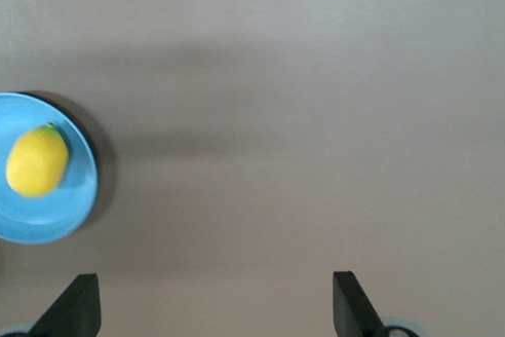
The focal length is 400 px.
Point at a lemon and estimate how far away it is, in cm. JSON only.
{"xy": [37, 162], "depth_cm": 44.5}
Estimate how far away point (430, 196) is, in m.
0.50
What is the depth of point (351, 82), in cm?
47.0
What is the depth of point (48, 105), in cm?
47.0
